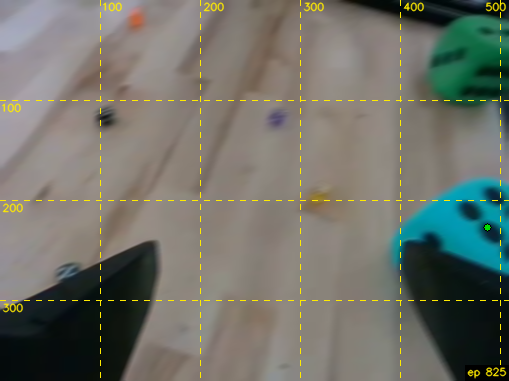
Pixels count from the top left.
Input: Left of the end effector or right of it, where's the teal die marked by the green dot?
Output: Right
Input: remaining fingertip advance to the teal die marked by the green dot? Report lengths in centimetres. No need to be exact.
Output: 11 centimetres
